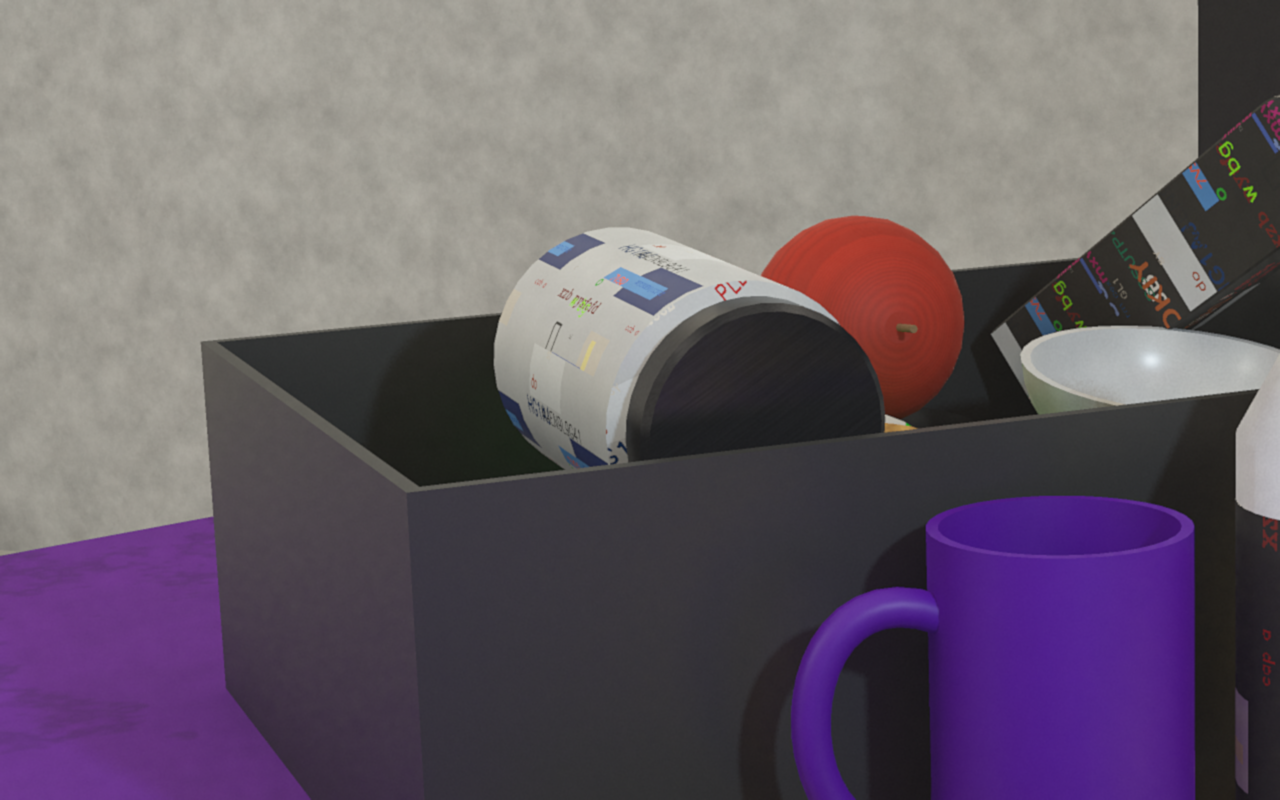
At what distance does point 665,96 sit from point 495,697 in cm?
302.1

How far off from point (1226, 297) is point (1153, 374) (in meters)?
0.034

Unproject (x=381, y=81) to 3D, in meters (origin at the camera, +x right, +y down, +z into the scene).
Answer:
(-0.375, -0.462, 3.846)

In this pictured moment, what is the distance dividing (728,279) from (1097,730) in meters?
0.160

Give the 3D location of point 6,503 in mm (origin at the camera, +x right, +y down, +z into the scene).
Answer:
(-1035, 169, 4329)

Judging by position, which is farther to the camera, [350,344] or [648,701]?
[350,344]

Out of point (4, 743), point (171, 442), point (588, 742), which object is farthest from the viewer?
point (171, 442)

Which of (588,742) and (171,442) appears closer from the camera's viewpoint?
(588,742)

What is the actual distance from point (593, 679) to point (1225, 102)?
93.2 centimetres

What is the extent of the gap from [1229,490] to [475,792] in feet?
0.733

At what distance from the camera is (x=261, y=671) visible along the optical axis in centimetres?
84.0

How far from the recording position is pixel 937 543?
650 millimetres

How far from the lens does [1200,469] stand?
71.8cm

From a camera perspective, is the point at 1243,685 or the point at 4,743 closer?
the point at 1243,685

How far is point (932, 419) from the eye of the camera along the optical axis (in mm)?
907

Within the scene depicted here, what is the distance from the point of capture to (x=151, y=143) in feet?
13.314

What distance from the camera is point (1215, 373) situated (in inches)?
33.82

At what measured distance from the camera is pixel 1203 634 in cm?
72.7

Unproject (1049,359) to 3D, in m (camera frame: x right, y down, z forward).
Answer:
(0.131, -0.013, 0.848)

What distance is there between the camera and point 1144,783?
642mm

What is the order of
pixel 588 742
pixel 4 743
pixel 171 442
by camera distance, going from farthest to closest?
pixel 171 442 > pixel 4 743 > pixel 588 742

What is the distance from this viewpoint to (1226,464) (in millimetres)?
721

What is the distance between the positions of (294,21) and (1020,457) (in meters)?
3.305
